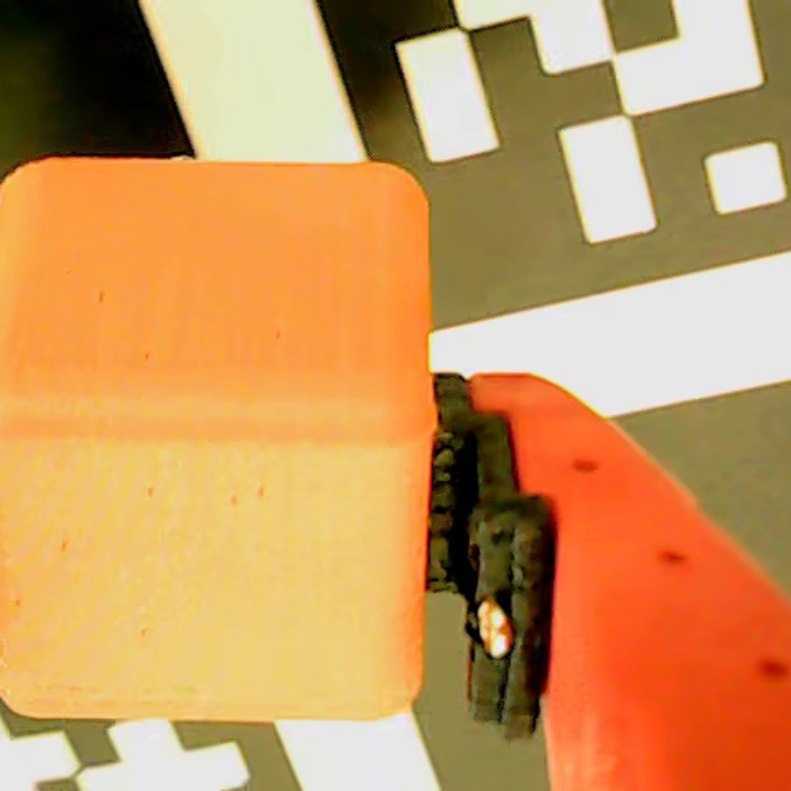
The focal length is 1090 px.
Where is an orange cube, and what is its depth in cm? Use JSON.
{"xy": [193, 402], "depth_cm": 10.4}
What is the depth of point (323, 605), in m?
0.113
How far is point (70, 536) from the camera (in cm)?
10.8
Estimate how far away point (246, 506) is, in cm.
10.8
